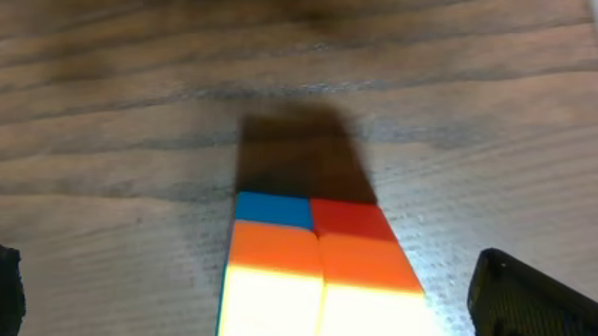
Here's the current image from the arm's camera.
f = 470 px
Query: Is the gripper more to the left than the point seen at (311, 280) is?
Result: yes
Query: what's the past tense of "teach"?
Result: it's "taught".
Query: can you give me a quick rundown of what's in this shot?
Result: it's a slightly blurry close-up of a blocky object with blue, red and orange parts on a brown wood-grain surface, with bright glare washing out its near side. black gripper tips poke in at the left and right edges, and a bit of something white shows in the top right corner.
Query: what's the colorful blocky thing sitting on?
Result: a brown wood-grain surface
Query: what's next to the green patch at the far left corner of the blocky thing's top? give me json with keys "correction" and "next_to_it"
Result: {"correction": "that patch is blue, not green", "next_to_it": "a red patch"}
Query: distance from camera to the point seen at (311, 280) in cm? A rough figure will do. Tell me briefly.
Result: Approximately 11 cm.
